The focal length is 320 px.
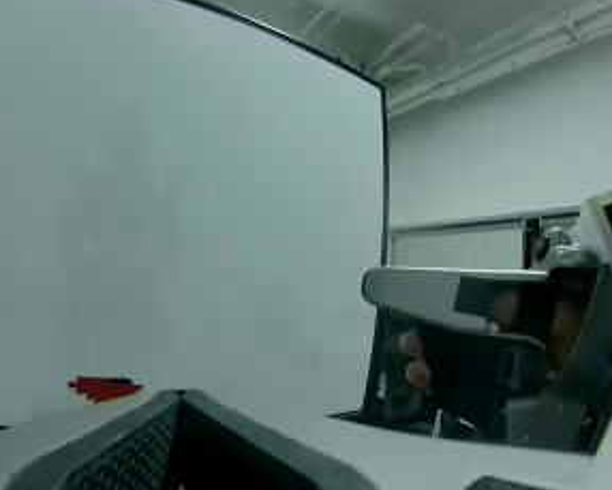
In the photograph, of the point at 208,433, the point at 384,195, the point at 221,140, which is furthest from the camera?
the point at 384,195

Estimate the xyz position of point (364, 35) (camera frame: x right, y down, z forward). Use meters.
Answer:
(0.676, -1.962, 2.911)

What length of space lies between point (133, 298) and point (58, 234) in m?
0.154

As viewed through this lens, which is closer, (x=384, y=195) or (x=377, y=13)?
(x=384, y=195)

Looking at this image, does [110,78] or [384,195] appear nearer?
[110,78]

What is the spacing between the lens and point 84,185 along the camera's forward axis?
1.306ft

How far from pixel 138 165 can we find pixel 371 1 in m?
2.938

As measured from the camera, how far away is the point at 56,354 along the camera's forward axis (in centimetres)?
36.5

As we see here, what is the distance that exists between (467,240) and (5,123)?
3.156m

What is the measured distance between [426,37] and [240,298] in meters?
3.121

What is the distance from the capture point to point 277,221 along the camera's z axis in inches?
24.61

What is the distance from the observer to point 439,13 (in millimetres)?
2555

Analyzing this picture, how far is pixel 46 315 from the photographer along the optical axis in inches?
14.05

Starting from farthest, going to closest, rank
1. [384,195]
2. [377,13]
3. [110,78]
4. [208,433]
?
[377,13]
[384,195]
[110,78]
[208,433]

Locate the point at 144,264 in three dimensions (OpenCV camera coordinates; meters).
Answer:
(-0.246, 0.032, 0.457)

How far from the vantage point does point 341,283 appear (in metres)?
0.731

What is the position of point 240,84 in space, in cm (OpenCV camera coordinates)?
(-11.1, -31.5, 58.8)

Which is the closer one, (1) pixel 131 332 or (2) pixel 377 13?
(1) pixel 131 332

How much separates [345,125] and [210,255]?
460 millimetres

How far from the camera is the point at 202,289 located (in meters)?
0.520

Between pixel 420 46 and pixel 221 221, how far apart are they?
3119 millimetres

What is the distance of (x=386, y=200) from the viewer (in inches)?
33.34

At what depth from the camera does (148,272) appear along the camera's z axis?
1.512 feet
